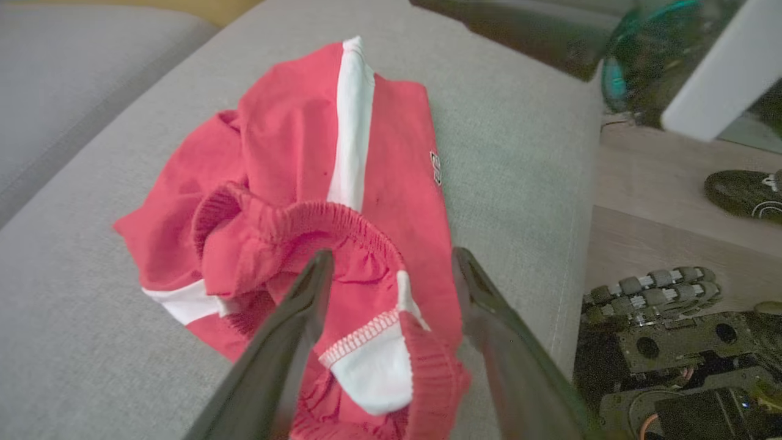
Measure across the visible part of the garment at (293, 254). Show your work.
Actual size ≈ 18.4 cm
Edge pixels: (139, 277), (449, 231)
Size in pixels = √((449 − 139)² + (277 − 231)²) = 313 px
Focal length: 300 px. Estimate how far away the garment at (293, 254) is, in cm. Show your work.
Depth = focal length × actual size / size in pixels = 300 × 18.4 / 313 = 17.6 cm
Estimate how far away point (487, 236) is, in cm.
21.1
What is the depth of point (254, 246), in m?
0.141
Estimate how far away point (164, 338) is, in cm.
18.1
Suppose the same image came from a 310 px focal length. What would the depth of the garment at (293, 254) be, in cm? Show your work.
Depth = focal length × actual size / size in pixels = 310 × 18.4 / 313 = 18.2 cm
